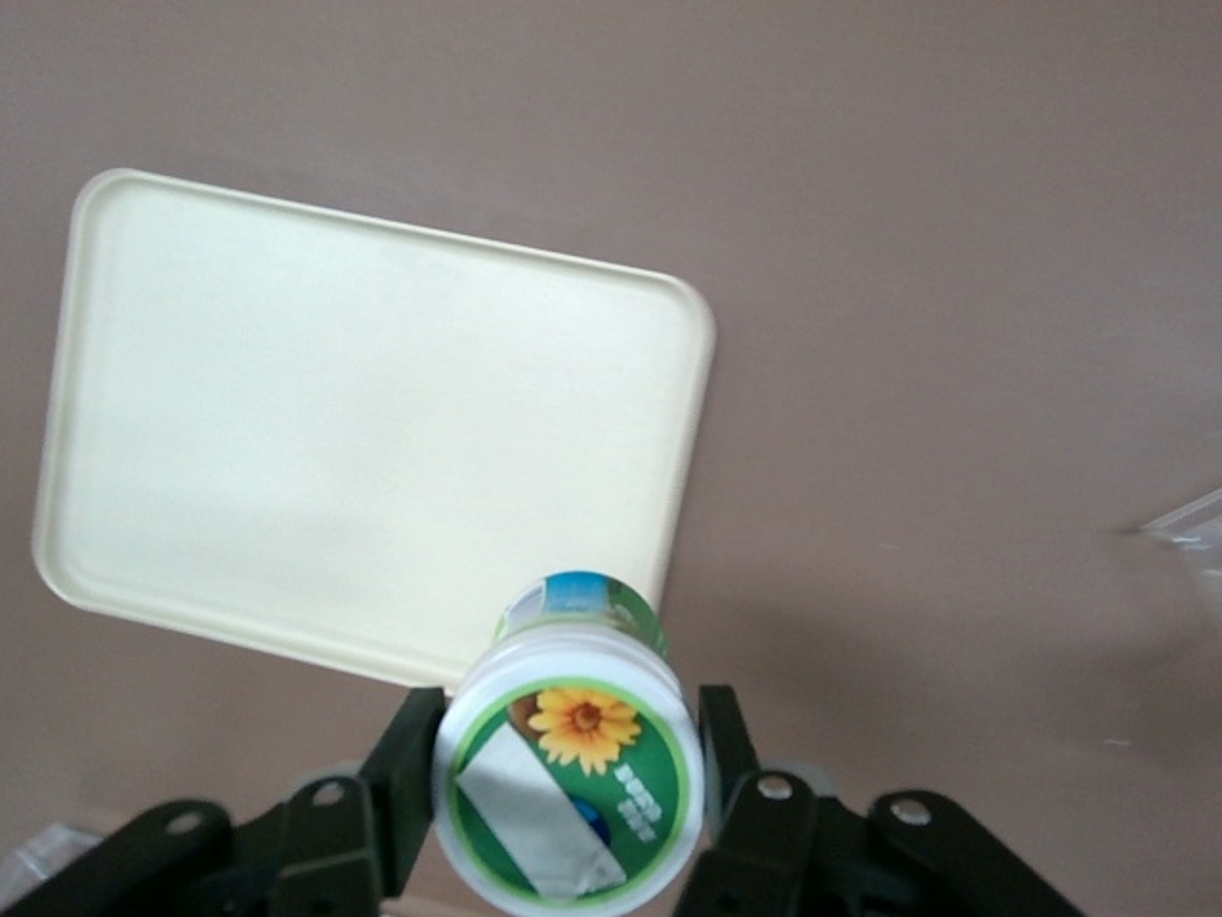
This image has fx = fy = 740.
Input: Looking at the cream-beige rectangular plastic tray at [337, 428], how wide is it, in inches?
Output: 10.7 inches
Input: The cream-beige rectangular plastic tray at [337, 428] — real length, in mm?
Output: 395 millimeters
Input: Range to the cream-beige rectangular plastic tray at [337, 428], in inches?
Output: 17.5 inches
